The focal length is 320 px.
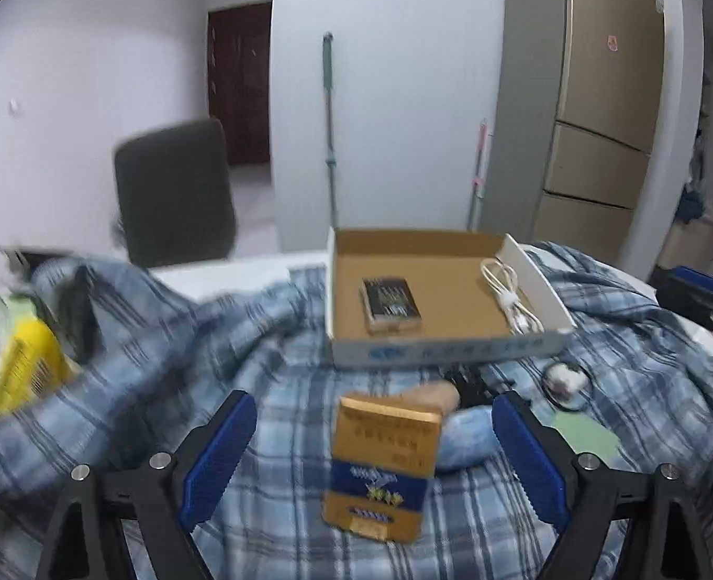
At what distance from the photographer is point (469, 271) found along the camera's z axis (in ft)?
1.310

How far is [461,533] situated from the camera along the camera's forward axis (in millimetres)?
155

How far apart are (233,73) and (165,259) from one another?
325.5cm

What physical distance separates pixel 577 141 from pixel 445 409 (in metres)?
1.051

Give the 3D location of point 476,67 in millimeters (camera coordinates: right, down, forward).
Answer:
(486, -950, 1053)

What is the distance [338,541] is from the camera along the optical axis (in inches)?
6.09

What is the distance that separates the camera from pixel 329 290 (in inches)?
11.63

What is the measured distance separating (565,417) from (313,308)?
263mm

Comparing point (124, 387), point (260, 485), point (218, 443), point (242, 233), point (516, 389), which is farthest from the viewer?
point (242, 233)

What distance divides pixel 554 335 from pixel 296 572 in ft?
0.954

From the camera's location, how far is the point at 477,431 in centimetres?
18.6

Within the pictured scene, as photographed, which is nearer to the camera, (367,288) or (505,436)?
(505,436)

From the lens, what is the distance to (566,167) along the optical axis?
83.8cm

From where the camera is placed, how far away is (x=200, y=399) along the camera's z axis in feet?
0.718

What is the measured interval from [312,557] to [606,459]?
0.237 meters

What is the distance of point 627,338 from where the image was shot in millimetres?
299

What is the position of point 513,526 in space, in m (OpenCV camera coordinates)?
(0.104, 0.158, 0.153)

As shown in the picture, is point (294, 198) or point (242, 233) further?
point (242, 233)

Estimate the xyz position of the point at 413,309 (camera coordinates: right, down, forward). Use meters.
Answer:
(0.056, 0.019, 0.310)

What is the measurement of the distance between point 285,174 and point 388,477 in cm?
133.0

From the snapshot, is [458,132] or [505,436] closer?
[505,436]

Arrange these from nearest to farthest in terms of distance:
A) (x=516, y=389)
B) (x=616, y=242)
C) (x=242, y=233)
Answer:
(x=516, y=389), (x=616, y=242), (x=242, y=233)

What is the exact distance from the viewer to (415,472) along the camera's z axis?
14.2 cm
